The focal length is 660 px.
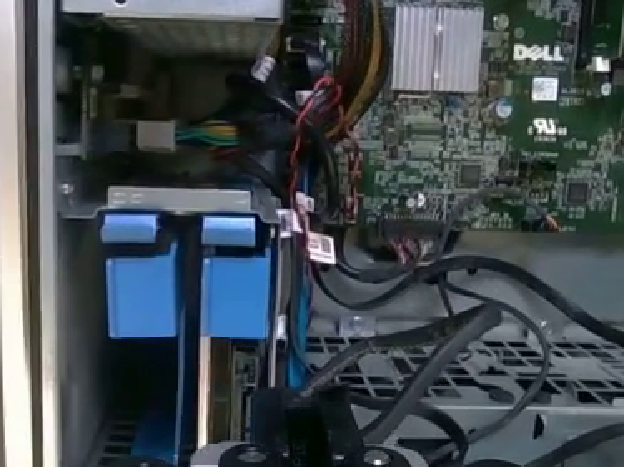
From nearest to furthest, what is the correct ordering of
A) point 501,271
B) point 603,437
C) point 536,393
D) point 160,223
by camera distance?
point 160,223, point 603,437, point 536,393, point 501,271

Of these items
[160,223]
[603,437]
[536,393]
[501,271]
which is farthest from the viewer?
[501,271]

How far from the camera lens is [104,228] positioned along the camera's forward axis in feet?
0.639

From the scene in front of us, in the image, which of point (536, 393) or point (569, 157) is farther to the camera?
point (569, 157)

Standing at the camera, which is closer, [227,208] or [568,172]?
[227,208]

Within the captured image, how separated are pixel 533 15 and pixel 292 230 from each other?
17.4 centimetres

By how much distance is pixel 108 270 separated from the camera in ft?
0.657

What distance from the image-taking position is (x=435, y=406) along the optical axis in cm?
28.8

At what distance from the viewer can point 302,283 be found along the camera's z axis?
0.931 feet

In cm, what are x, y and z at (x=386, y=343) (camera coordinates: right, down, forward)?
(3.8, 5.7, 35.3)

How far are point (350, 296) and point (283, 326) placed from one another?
11.0 centimetres

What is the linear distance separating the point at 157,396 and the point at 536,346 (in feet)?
0.675

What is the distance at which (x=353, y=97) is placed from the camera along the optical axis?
0.279m

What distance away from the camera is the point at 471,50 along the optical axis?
33.5cm

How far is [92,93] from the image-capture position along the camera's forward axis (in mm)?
209

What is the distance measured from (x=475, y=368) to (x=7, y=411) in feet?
0.822

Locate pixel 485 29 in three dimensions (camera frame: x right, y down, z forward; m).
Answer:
(0.087, -0.104, 0.342)

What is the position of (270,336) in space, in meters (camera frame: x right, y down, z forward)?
(-0.014, 0.034, 0.221)

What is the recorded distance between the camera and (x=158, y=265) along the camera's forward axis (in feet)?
0.667

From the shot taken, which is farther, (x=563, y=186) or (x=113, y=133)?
(x=563, y=186)

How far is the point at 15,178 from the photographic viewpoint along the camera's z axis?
334 millimetres

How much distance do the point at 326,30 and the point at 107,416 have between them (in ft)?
0.699

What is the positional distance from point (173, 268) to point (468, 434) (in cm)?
15.8
